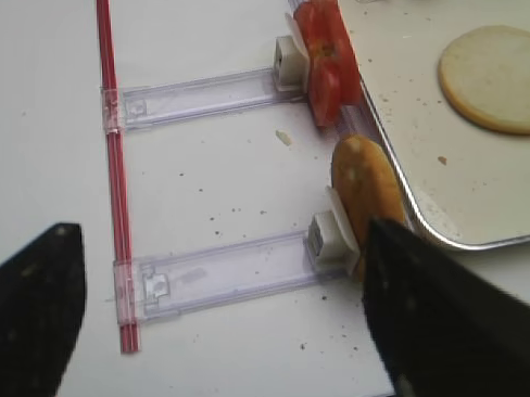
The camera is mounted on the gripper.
my fingertips and the tray at (484,190): how far apart in mm? Leave out the unit. 290
